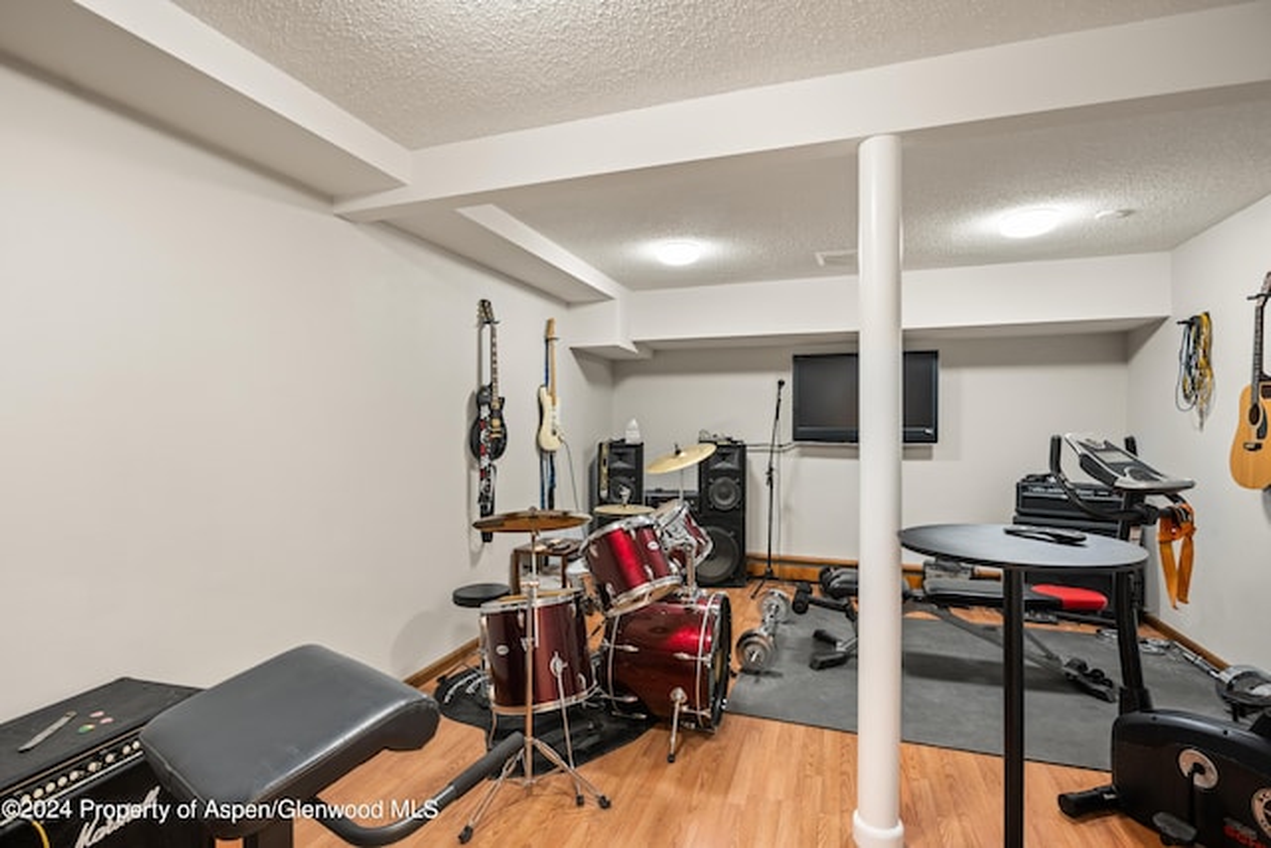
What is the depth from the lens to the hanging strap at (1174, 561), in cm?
203.3
